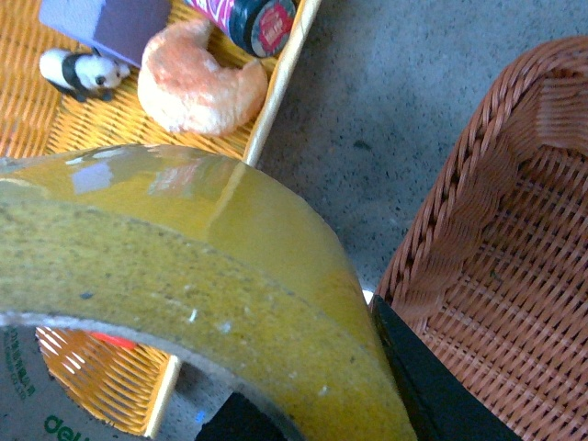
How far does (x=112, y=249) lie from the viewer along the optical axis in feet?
0.169

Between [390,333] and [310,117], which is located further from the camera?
[310,117]

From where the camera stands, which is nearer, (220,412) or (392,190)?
(220,412)

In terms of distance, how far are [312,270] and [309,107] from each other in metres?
0.227

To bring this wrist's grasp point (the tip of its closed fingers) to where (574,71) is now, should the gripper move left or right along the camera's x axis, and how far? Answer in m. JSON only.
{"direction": "right", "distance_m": 0.117}

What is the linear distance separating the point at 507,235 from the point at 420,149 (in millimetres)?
77

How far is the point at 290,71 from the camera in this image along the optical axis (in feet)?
0.711

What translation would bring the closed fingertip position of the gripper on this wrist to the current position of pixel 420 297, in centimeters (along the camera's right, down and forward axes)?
(6.4, 1.8, 10.7)

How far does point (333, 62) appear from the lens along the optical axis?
268 millimetres

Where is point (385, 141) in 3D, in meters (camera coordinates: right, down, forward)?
(0.063, -0.058, 0.255)

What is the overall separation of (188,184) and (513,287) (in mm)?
217

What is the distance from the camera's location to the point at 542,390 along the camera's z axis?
0.214 metres

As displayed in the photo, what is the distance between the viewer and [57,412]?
0.098m

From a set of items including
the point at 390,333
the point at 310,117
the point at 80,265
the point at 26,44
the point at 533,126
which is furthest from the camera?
the point at 26,44

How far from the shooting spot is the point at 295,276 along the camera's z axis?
6.2 centimetres

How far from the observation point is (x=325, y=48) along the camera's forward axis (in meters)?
0.270

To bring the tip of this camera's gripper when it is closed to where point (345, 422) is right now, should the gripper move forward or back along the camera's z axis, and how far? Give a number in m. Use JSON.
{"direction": "back", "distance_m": 0.042}

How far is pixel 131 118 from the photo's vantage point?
12.64 inches

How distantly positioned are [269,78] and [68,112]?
0.687 ft

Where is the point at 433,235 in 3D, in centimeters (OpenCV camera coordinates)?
(7.0, 0.5, 18.5)

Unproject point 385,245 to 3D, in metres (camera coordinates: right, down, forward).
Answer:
(0.064, 0.014, 0.256)

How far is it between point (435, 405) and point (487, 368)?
197 mm

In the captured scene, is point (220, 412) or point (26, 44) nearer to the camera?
point (220, 412)

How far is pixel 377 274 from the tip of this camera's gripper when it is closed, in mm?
166

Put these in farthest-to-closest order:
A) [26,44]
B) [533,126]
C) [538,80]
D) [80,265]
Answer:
[26,44]
[533,126]
[538,80]
[80,265]

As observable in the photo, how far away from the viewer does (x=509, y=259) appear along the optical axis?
21.9 centimetres

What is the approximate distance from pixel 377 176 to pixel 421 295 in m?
0.090
